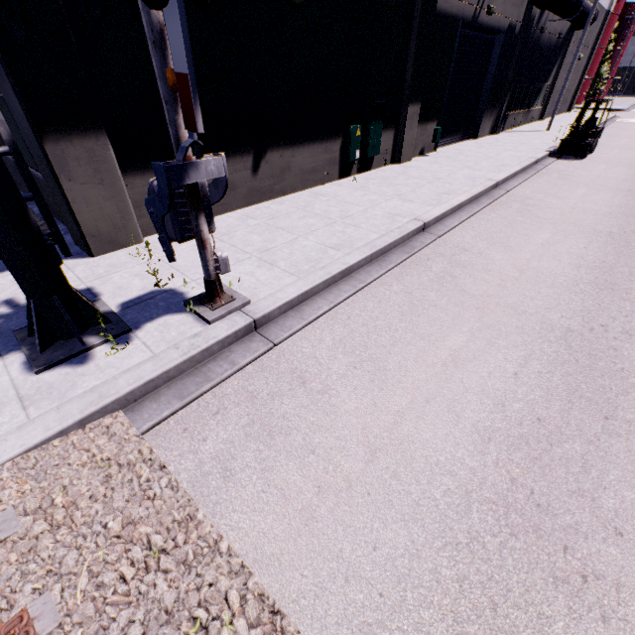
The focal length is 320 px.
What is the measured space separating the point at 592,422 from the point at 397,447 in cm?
217

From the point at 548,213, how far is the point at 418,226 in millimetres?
4356

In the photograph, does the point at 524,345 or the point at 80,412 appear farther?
the point at 524,345

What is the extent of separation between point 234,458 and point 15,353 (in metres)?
3.11

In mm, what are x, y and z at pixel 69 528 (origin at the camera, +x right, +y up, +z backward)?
(-1881, -1602, -2412)

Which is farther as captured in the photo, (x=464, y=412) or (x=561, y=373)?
(x=561, y=373)

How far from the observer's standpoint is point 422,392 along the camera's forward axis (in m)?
3.72

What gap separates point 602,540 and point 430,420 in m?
1.53

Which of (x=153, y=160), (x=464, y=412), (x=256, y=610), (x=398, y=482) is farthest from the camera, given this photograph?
(x=153, y=160)

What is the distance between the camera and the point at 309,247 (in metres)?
6.29

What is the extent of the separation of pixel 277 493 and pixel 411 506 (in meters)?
1.16

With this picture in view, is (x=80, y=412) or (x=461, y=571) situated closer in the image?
(x=461, y=571)

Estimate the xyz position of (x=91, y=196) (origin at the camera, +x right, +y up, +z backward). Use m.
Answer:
(-3.92, 2.09, -5.52)

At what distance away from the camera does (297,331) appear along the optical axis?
15.0 feet

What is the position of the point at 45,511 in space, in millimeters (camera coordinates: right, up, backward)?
(-2136, -1521, -2490)

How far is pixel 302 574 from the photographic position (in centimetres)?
235

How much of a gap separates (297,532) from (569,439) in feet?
9.36

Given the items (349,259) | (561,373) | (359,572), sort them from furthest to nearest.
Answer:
(349,259) > (561,373) > (359,572)

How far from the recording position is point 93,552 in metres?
2.30

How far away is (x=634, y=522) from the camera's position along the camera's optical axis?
8.62ft

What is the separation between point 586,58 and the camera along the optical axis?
2917 centimetres

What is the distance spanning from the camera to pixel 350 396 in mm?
3670

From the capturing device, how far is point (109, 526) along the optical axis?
245cm
